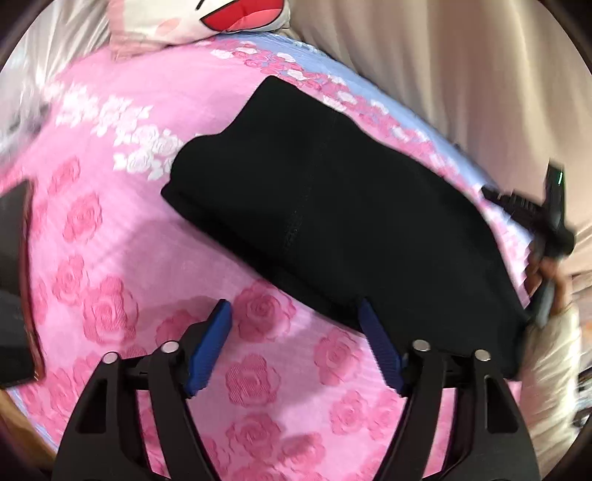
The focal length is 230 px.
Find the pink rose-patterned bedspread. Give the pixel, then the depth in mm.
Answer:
(110, 259), 93 mm

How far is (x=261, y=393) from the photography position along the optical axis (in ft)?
0.313

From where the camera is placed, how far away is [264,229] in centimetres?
12.1

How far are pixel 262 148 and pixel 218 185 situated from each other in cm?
4.3

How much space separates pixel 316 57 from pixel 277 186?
0.383 m

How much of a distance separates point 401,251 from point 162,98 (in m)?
0.244

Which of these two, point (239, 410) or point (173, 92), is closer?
point (239, 410)

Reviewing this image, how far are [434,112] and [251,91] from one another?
0.381 meters

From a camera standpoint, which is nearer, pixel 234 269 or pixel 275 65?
pixel 234 269

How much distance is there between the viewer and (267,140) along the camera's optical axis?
0.145m

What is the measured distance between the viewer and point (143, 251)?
0.337 feet

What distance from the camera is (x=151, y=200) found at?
0.116m

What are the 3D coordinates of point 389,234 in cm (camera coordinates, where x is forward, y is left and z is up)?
(14.9, -6.5, 0.5)

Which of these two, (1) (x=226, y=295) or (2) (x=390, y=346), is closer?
(2) (x=390, y=346)

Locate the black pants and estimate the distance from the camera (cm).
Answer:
[333,207], 14.0 cm

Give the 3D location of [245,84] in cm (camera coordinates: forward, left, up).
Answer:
(20.8, 5.5, 17.5)

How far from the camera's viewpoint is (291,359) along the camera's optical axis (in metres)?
0.109

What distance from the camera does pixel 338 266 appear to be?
0.417ft

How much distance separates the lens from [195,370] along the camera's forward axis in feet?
0.211
